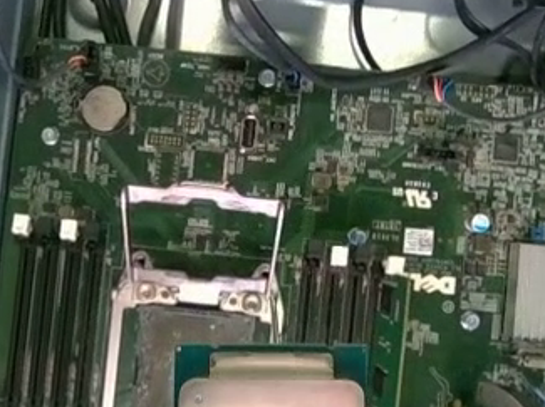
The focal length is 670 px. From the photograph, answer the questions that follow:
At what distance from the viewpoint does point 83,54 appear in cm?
27.7

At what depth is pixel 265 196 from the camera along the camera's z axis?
29.8 centimetres

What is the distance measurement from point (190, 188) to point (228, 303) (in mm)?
53

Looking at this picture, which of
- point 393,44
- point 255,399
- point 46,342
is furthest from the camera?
point 393,44

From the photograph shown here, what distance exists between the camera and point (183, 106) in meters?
0.296

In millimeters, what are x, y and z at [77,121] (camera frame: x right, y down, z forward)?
(-87, -37, 293)

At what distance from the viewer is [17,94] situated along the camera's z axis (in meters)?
0.293

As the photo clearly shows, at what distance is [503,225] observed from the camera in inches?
11.98

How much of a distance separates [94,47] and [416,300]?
0.183 meters

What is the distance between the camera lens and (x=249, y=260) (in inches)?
11.72

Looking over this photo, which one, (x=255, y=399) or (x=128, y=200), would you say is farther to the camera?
(x=128, y=200)

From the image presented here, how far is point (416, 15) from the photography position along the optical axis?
1.039ft

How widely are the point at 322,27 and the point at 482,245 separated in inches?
4.86

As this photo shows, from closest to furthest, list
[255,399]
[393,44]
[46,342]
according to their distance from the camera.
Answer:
[255,399], [46,342], [393,44]

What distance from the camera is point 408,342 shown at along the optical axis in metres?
0.302

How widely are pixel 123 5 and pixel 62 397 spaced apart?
0.598 ft

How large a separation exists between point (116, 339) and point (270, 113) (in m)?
0.121

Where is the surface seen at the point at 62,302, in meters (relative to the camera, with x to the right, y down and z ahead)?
(-0.092, 0.043, 0.289)

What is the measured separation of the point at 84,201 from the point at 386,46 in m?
0.158

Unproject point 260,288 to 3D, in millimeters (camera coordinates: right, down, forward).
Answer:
(-5, 37, 294)

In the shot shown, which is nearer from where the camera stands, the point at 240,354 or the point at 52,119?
the point at 240,354

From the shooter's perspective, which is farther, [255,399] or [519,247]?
[519,247]

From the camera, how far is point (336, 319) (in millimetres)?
296
